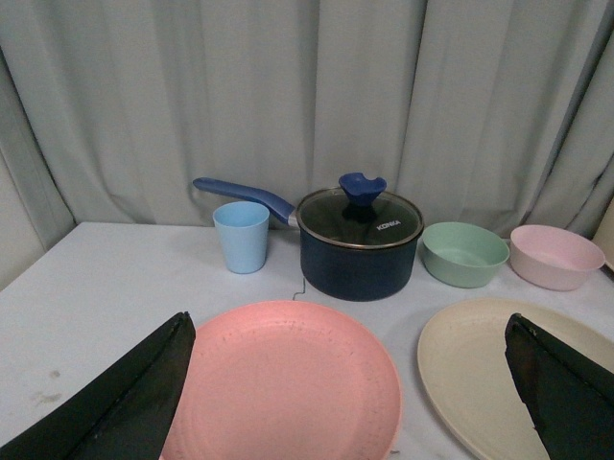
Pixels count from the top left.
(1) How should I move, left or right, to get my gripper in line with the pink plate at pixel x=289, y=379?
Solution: left
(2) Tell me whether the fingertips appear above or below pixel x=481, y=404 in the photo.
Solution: above
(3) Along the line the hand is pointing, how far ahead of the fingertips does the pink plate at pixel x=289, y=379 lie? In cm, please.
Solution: 19.0 centimetres
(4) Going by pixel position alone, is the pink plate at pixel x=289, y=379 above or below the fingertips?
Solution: below
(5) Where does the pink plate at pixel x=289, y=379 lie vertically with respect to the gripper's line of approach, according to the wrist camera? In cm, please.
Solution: down: 25.6 centimetres
